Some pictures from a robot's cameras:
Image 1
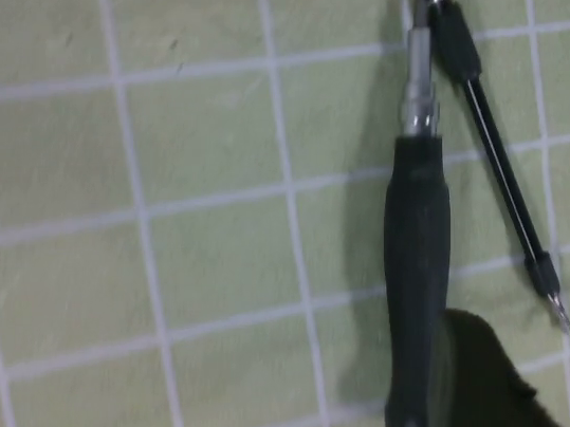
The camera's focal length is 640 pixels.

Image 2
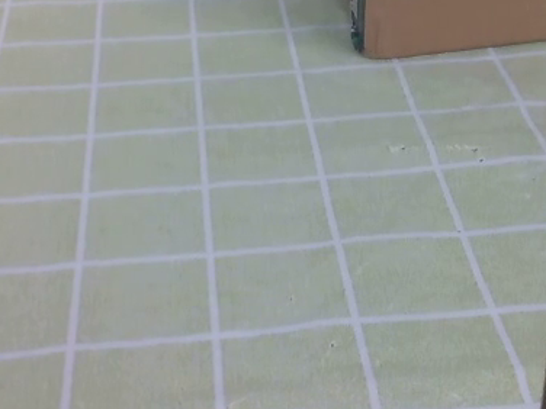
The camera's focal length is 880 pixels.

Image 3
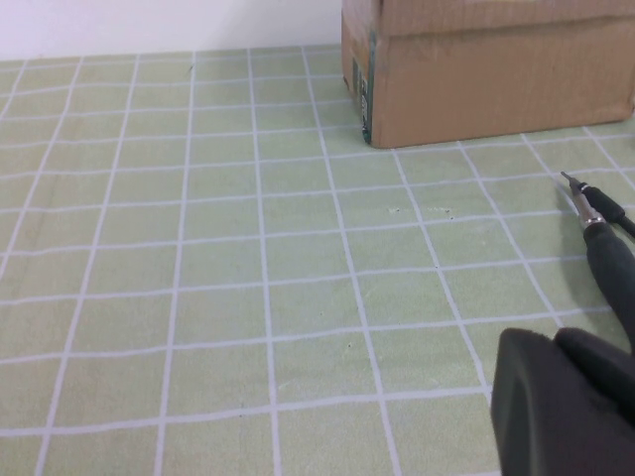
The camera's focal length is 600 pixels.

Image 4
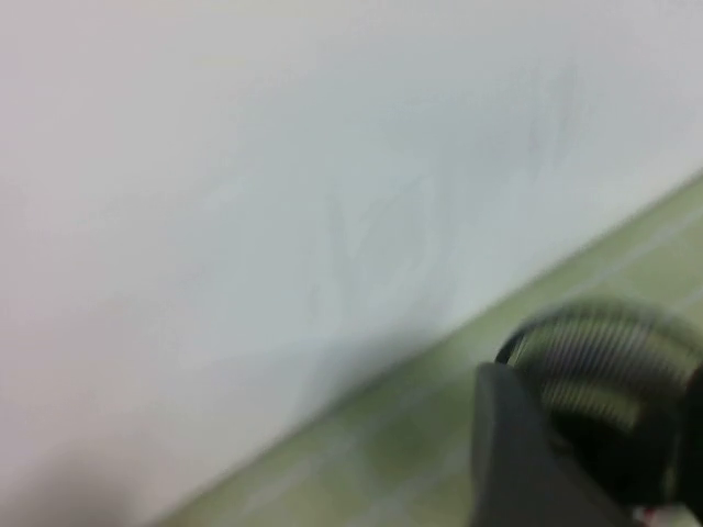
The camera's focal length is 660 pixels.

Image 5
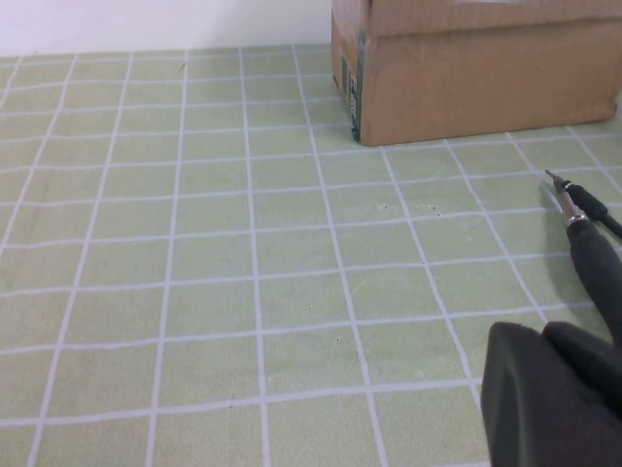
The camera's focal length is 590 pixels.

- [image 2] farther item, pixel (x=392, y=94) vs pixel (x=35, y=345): Pixel (x=392, y=94)
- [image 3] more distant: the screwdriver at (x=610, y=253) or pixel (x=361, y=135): Pixel (x=361, y=135)
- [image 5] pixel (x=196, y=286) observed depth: 32.8 centimeters
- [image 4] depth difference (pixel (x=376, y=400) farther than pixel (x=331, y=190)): 11.9 centimeters
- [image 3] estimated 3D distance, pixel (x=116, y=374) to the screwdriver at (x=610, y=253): 26.0 centimeters
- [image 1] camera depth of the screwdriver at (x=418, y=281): 21.2 centimeters
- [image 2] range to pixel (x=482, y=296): 31.4 centimeters
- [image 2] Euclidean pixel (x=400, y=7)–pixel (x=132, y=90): 13.2 centimeters
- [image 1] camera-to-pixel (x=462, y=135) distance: 23.1 centimeters
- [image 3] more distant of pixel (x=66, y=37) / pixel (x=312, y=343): Pixel (x=66, y=37)
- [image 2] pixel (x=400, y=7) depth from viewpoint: 41.3 centimeters
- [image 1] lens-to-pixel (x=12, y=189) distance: 19.8 centimeters
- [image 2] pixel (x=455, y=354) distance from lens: 29.5 centimeters
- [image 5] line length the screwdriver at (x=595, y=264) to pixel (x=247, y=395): 19.5 centimeters
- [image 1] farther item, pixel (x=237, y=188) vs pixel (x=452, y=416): Pixel (x=237, y=188)
